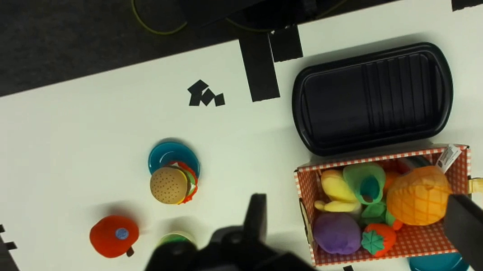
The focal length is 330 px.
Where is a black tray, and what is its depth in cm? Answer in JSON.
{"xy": [372, 98], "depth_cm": 56.5}
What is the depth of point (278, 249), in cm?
67.7
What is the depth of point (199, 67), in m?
0.582
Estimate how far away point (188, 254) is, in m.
0.106
